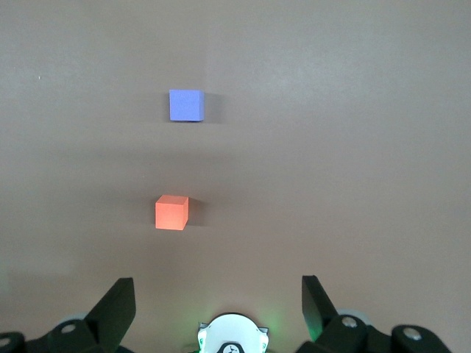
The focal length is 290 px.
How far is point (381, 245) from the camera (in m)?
0.68
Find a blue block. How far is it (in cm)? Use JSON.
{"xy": [187, 102], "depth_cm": 56.3}
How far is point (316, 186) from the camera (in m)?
0.65
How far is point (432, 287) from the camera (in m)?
0.70
